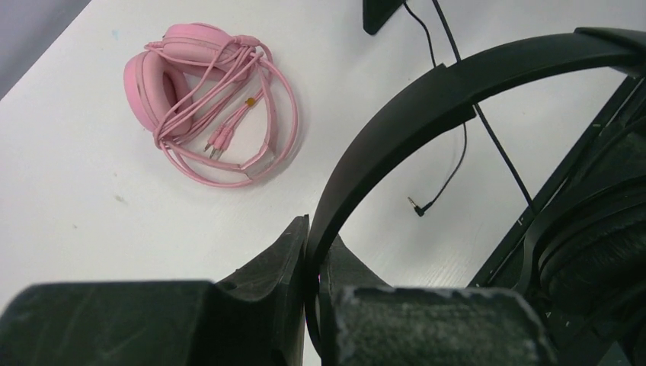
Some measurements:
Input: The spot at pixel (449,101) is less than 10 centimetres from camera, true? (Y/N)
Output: Y
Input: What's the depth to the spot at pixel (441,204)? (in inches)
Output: It's roughly 16.2 inches from the lens.
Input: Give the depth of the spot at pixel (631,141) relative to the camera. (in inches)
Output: Estimated at 15.4 inches.
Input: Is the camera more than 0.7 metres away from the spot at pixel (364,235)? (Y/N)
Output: N
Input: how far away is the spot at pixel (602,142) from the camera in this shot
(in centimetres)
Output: Looks like 39.8 centimetres.
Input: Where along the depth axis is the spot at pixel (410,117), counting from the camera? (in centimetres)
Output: About 7.4 centimetres from the camera.
